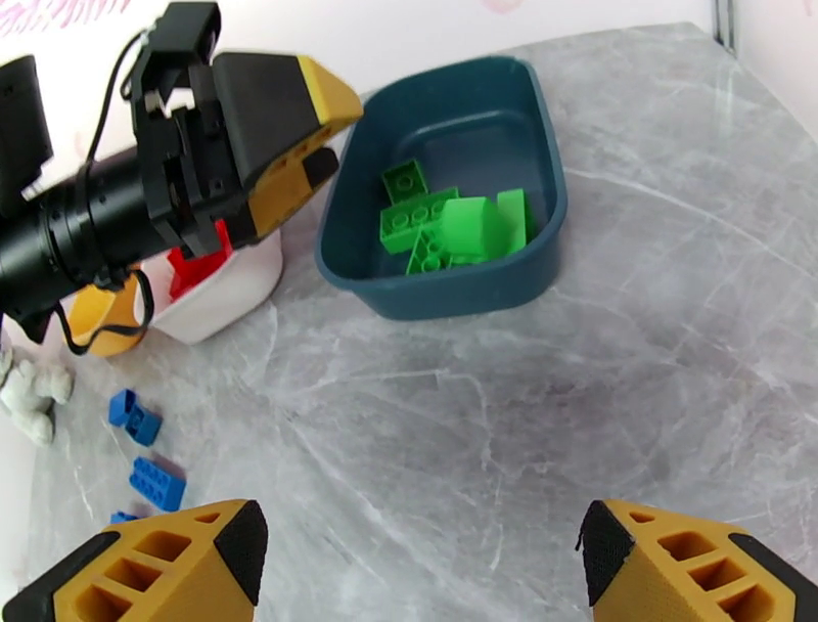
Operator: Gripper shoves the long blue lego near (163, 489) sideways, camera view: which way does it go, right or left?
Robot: left
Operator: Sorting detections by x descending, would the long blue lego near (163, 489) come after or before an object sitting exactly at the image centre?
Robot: after
